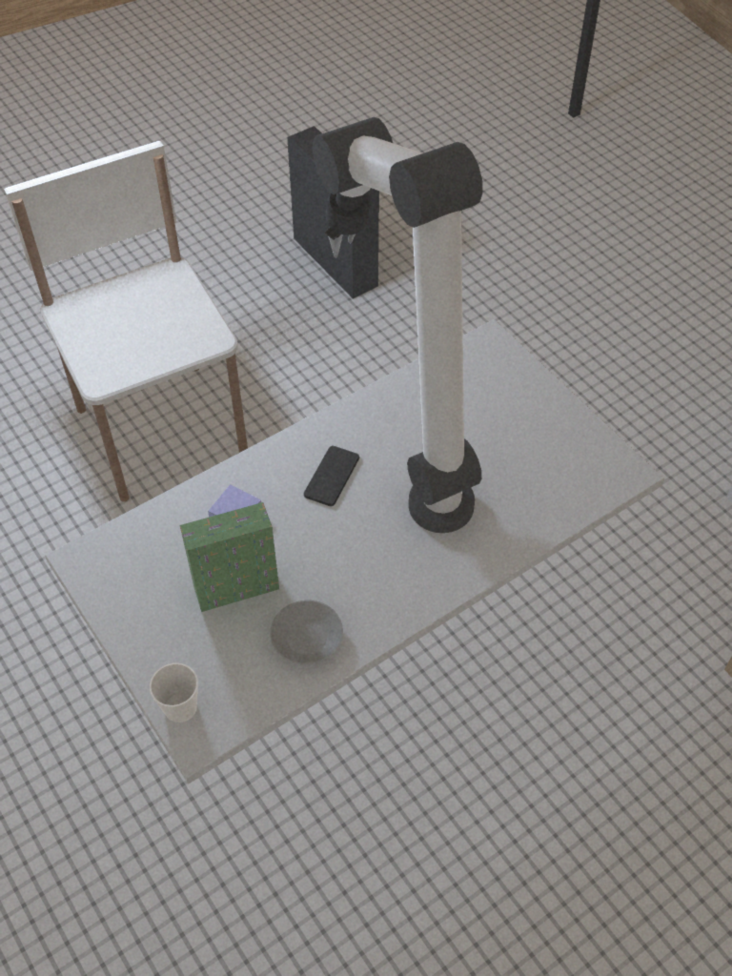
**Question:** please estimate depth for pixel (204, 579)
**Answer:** 2.19 meters

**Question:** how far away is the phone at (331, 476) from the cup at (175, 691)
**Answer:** 0.59 meters

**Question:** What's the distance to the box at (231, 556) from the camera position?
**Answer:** 2.16 meters

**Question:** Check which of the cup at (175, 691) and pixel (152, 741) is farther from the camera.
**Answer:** pixel (152, 741)

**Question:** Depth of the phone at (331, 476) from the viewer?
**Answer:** 2.47 meters

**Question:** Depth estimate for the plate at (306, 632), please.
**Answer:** 2.25 meters

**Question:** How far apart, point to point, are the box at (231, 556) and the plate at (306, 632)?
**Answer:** 0.22 meters

